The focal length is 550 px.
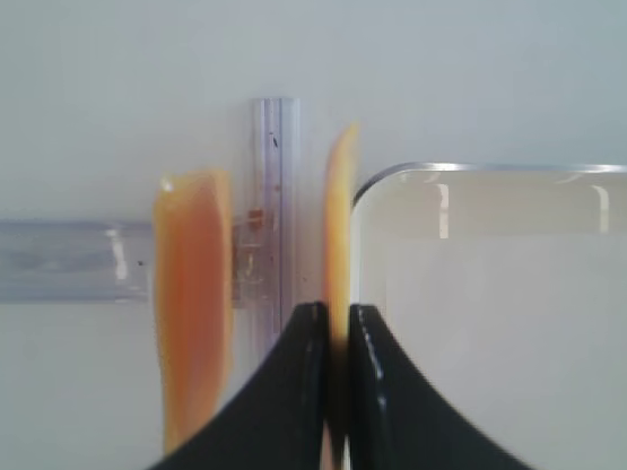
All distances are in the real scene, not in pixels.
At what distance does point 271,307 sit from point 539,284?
0.383ft

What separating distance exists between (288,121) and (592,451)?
204mm

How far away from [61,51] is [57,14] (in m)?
0.01

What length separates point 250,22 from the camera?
21.3cm

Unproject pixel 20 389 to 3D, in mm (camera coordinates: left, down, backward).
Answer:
(127, 67, -253)

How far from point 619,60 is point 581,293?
99 mm

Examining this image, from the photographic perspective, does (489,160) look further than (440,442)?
Yes

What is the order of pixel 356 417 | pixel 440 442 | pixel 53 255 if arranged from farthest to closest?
1. pixel 53 255
2. pixel 356 417
3. pixel 440 442

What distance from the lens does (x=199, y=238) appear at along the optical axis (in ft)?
0.72

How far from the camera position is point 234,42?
0.705 feet

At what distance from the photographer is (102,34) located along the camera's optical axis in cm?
21.5

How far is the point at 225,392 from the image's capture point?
0.25 m

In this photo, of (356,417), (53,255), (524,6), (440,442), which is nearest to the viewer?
(440,442)

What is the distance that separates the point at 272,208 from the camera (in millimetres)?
231

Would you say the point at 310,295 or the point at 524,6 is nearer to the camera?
the point at 524,6

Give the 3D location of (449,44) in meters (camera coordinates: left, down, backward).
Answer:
(-0.054, -0.075, -0.214)

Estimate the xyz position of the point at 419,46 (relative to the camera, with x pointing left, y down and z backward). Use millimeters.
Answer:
(-42, -75, -215)

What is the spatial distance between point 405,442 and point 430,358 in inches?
7.33

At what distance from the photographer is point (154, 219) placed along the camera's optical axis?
23.3 centimetres

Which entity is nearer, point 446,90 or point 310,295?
point 446,90

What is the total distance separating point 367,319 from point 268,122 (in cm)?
13.3

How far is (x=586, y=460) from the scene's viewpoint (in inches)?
10.25

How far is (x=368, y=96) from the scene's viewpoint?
22.0 centimetres
